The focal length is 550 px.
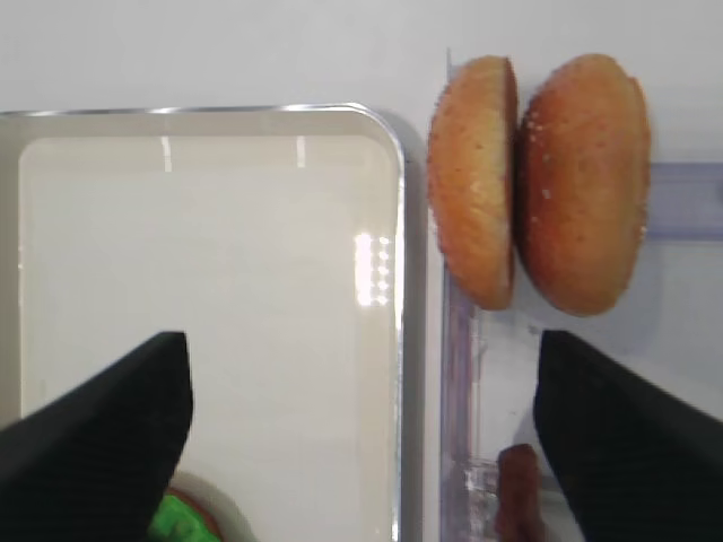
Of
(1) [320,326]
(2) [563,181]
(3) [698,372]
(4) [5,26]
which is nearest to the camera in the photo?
(2) [563,181]

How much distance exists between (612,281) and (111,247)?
0.266 metres

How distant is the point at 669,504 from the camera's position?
74 mm

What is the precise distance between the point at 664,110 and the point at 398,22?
0.129 meters

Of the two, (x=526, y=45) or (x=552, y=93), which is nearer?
(x=552, y=93)

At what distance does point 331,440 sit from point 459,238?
0.162 metres

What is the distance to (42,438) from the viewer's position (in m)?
0.076

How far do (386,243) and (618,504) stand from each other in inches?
7.84

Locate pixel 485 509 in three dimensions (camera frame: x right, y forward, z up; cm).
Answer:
(5.9, 27.2, -12.6)

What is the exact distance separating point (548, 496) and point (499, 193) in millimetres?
168

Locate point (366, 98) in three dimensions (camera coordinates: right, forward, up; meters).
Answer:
(0.001, 0.279, 0.078)

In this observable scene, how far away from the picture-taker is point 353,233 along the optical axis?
0.932 feet

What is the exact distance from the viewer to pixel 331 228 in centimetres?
28.7

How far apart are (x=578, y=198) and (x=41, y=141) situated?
306mm

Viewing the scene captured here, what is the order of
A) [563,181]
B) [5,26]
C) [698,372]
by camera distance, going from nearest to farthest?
[563,181] → [698,372] → [5,26]

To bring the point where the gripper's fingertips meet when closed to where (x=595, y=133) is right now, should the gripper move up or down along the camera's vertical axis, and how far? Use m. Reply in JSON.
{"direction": "up", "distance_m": 0.061}

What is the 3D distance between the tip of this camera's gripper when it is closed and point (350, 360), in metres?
0.168

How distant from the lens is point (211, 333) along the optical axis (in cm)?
30.5

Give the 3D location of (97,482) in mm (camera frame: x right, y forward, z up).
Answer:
(-40, 83, -34)

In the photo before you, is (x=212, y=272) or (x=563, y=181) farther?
(x=212, y=272)

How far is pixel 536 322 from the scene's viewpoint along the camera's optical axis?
26.1cm

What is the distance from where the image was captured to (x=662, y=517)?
0.075 meters

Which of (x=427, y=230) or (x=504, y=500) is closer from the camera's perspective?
(x=504, y=500)

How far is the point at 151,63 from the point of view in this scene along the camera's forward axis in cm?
30.7

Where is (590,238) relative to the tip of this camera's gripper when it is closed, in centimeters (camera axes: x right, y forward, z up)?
(6.9, 4.6, 3.0)

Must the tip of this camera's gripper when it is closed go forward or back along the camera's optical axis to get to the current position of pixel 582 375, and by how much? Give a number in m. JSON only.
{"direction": "back", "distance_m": 0.023}

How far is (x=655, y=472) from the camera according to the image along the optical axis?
0.077 meters
